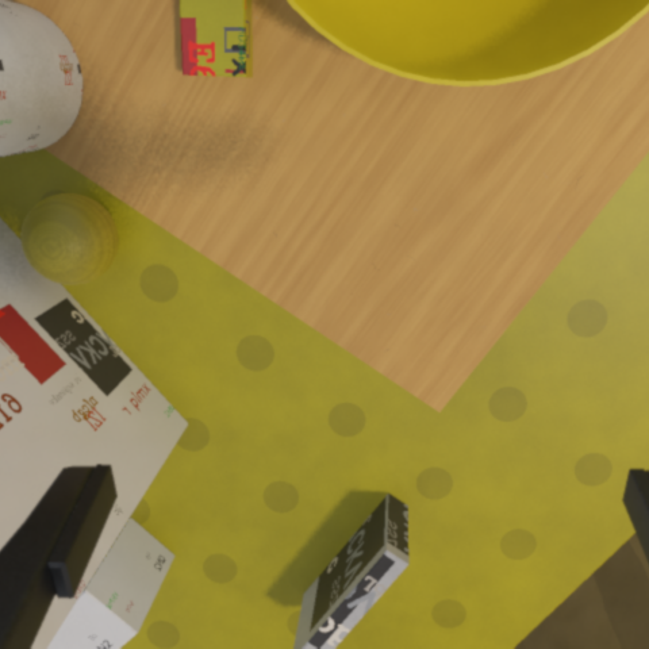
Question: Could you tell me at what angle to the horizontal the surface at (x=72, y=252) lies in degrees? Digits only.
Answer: 25

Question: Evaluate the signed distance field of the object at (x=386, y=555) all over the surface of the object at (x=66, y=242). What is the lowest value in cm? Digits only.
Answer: 18.6

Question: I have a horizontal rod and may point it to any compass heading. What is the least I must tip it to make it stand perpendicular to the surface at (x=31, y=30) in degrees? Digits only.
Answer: 0

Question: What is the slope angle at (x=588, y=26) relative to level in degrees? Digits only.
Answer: 72

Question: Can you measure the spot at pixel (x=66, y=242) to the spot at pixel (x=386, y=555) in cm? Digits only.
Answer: 20.6

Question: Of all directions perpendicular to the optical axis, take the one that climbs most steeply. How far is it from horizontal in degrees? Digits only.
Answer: 19

